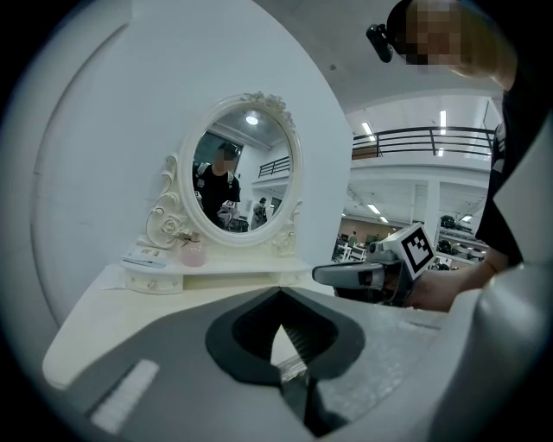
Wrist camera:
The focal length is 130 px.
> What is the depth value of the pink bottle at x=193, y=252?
35.4 cm
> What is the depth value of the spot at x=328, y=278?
16.9 cm
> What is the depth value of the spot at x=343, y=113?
91.7 cm
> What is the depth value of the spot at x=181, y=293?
32.1 cm
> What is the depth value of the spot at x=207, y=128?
39.2 cm
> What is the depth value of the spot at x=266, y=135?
55.2 cm
